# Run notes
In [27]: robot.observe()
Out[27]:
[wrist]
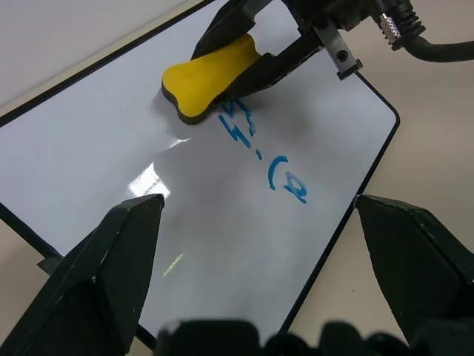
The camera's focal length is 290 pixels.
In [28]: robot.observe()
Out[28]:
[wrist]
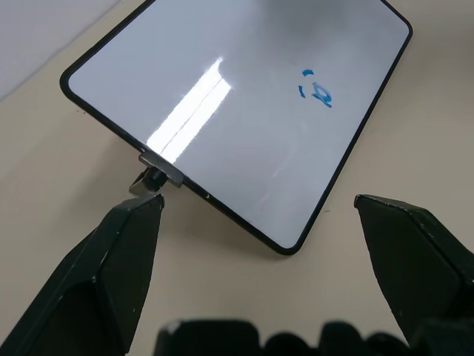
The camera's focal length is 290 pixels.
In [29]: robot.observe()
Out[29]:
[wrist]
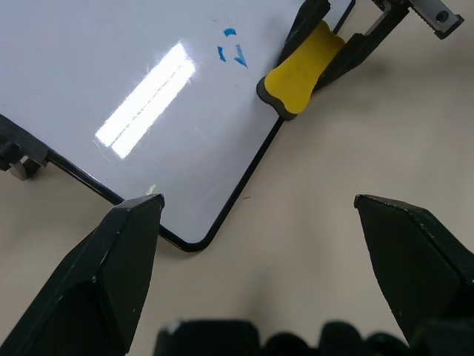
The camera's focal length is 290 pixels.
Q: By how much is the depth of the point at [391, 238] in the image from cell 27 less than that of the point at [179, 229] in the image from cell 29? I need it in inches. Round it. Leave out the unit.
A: 3
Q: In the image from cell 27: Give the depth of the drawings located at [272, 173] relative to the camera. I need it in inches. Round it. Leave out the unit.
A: 7
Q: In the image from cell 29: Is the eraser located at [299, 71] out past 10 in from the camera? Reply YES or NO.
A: NO.
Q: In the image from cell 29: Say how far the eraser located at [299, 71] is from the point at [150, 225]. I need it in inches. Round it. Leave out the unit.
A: 5
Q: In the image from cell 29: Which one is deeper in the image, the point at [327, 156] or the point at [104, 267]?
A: point at [327, 156]
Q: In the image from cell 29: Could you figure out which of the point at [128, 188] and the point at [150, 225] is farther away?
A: point at [128, 188]
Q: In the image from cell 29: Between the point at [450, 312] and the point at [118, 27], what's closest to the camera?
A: point at [450, 312]
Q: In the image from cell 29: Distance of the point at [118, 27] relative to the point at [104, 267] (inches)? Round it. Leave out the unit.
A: 6
